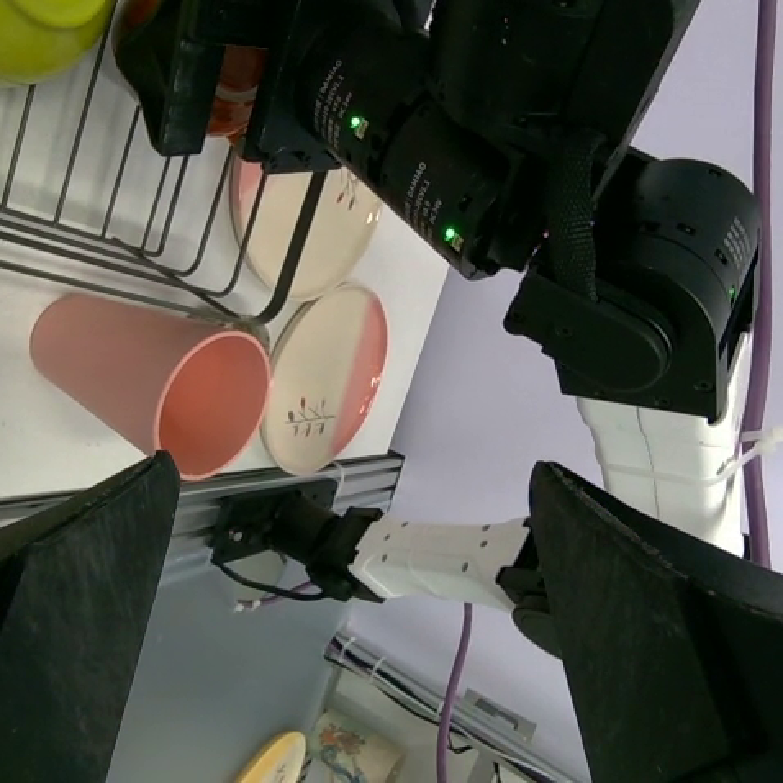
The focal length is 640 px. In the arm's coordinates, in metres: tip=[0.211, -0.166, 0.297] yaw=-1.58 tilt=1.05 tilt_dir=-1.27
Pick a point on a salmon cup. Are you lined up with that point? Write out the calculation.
Salmon cup: at (151, 382)
Going straight down, the gripper lands: left of the image
Error right in the image ≈ 0.075 m
Error up in the image ≈ -0.081 m
Image right, in the arm's axes = (cos(yaw), sin(yaw)) = (cos(-1.58), sin(-1.58)) = (-0.009, -1.000)
Image up, in the arm's axes = (-sin(yaw), cos(yaw)) = (1.000, -0.009)
Move = error right * image right + error up * image up = 0.075 * (-0.009, -1.000) + (-0.081) * (1.000, -0.009) = (-0.082, -0.074) m
Target = tip + move = (0.211, -0.166) + (-0.082, -0.074) = (0.129, -0.240) m
Distance to move = sqrt((-0.082)^2 + (-0.074)^2) = 0.110 m
Lined up (within 0.02 m)? 0.110 >= 0.02, so no
